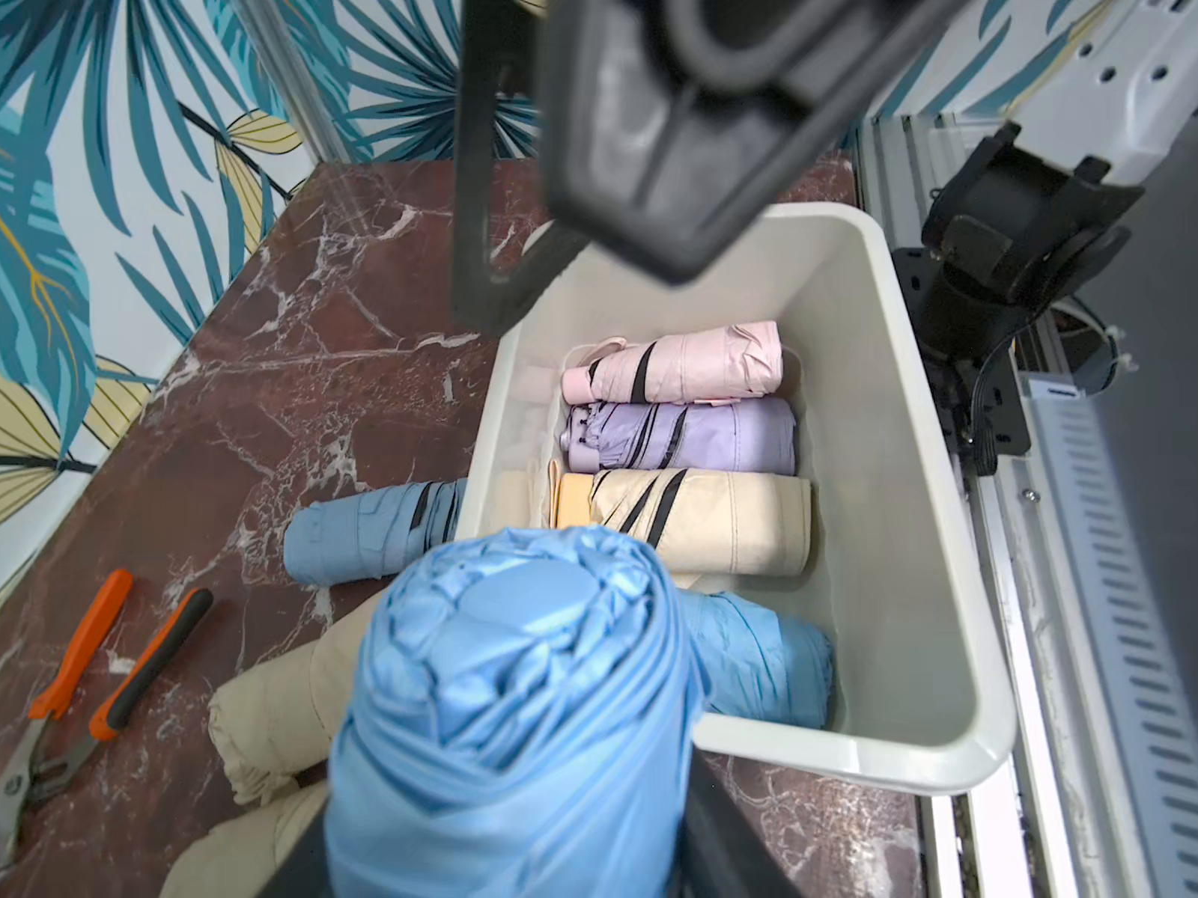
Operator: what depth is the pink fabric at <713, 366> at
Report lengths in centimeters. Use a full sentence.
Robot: The camera is separated from the pink fabric at <713, 366> by 35.1 centimeters.
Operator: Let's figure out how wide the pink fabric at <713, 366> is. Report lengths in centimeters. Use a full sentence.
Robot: The real-world width of the pink fabric at <713, 366> is close to 4.5 centimeters.
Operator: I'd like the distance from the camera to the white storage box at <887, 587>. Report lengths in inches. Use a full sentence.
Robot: Measured from the camera, the white storage box at <887, 587> is 9.4 inches away.
